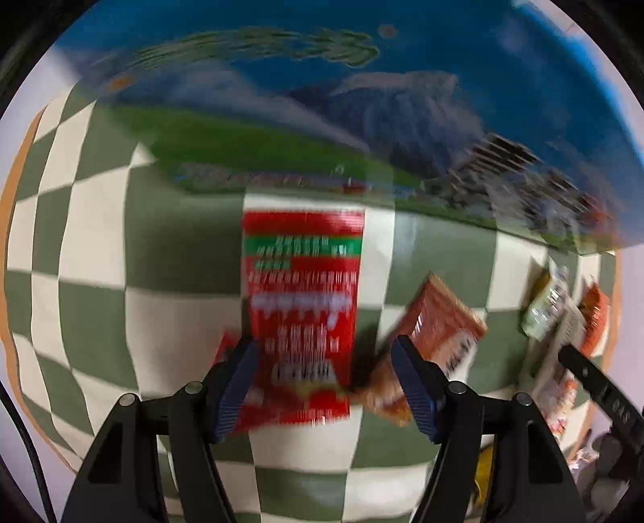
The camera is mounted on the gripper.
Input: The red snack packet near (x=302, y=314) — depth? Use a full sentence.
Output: Measured from the camera, the red snack packet near (x=302, y=314) is 11.7 centimetres away.
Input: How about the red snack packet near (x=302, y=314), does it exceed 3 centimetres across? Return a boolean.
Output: True
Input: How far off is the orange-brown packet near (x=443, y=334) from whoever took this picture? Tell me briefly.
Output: The depth of the orange-brown packet near (x=443, y=334) is 12.7 centimetres.
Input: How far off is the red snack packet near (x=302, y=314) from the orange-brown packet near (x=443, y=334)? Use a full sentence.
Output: A string stretched from the orange-brown packet near (x=443, y=334) to the red snack packet near (x=302, y=314) would measure 8.0 centimetres.
